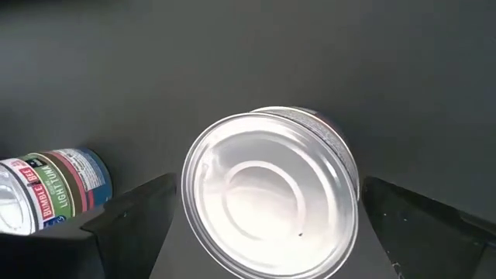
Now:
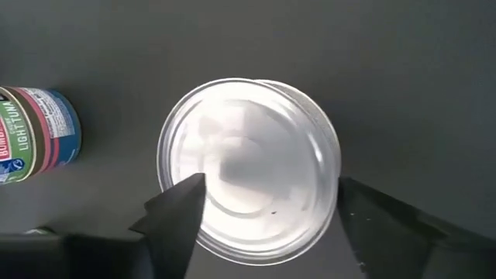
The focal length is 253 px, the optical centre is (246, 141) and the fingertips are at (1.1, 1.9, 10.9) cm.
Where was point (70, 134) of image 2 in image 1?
[102, 184]
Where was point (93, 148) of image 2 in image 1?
[122, 191]
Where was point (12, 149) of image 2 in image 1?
[54, 208]
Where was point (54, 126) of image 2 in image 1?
[87, 180]
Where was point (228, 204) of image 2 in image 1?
[255, 232]
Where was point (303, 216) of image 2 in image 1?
[330, 233]
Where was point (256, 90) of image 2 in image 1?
[260, 121]
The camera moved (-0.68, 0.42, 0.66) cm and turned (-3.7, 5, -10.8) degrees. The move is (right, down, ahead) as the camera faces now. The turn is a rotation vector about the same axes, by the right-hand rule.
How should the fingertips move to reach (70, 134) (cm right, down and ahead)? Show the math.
In image 1: (102, 184)
Lens distortion: small
Without the rotation = (102, 184) rotated by (3.7, -5, 10.8) degrees = (68, 138)
Parallax in y = 138 - 134 = 4 px, too small to triangulate
Depth by eye ≈ 23.7 cm
Right of the camera ≈ -16.7 cm
Down from the camera ≈ -0.7 cm
From the fingertips = (right, down, depth) - fingertips = (-16.7, -0.7, 23.7) - (1.1, 1.9, 10.9) = (-17.8, -2.6, 12.8) cm
If I closed now, would that point be between the fingertips? no
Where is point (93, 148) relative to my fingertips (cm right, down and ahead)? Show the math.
In image 1: (122, 191)
Lens distortion: small
Without the rotation = (122, 191) rotated by (3.7, -5, 10.8) degrees = (88, 149)
Parallax in x = 88 - 93 = -5 px, too small to triangulate
Depth by eye ≈ 24.9 cm
Right of the camera ≈ -15.3 cm
Down from the camera ≈ 0.7 cm
From the fingertips = (right, down, depth) - fingertips = (-15.3, 0.7, 24.9) - (1.1, 1.9, 10.9) = (-16.4, -1.2, 14.0) cm
If I closed now, would that point be between the fingertips? no
